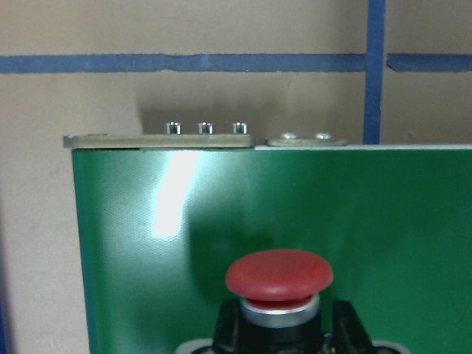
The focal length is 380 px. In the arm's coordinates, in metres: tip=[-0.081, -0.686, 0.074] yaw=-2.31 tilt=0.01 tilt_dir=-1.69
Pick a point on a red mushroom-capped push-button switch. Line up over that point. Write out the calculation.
Red mushroom-capped push-button switch: at (280, 273)
Spot straight below the gripper: (291, 321)
Gap right in the image ≈ -0.005 m
Gap up in the image ≈ 0.028 m
Image right, in the arm's axes = (cos(yaw), sin(yaw)) = (cos(-2.31), sin(-2.31)) = (-0.674, -0.739)
Image up, in the arm's axes = (-sin(yaw), cos(yaw)) = (0.739, -0.674)
Move = gap right × image right + gap up × image up = -0.005 × (-0.674, -0.739) + 0.028 × (0.739, -0.674) = (0.024, -0.015) m
New position = tip + move = (-0.081, -0.686) + (0.024, -0.015) = (-0.057, -0.701) m
Distance to move = √(0.024² + (-0.015)²) = 0.028 m
Lined up before moving (within 0.02 m)? 0.028 ≥ 0.02, so no
